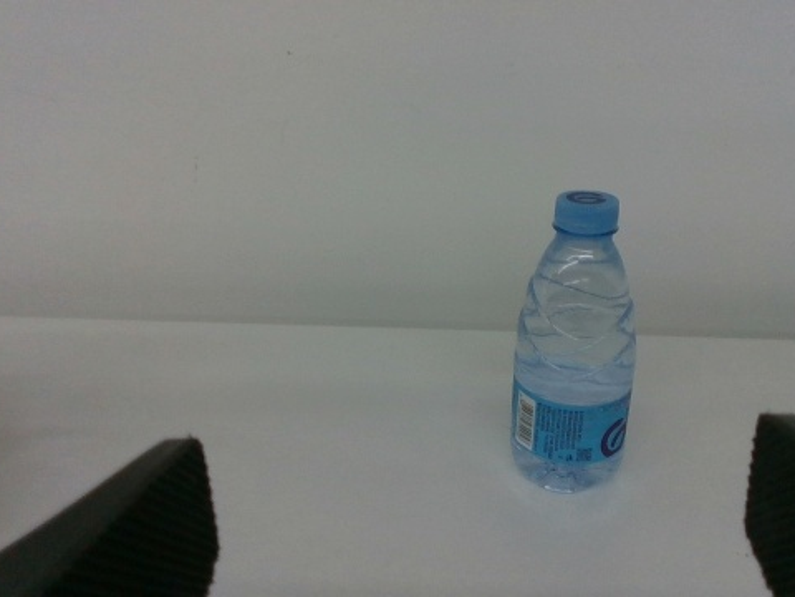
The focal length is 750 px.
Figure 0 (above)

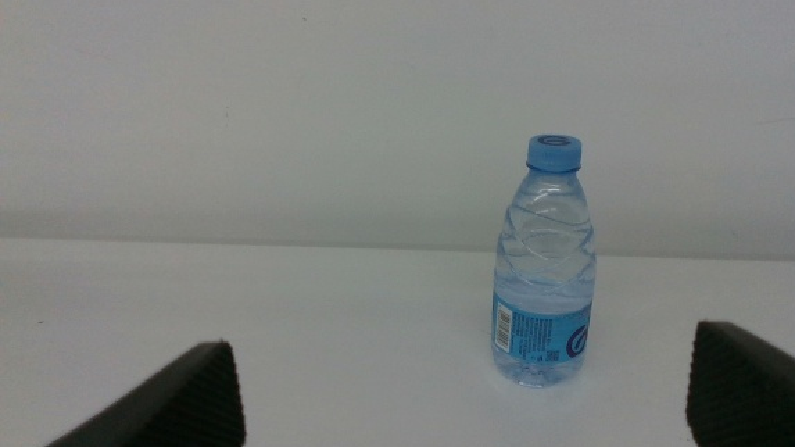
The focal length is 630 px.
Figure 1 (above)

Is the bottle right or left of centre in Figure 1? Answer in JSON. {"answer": "right"}
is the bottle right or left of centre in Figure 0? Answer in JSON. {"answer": "right"}
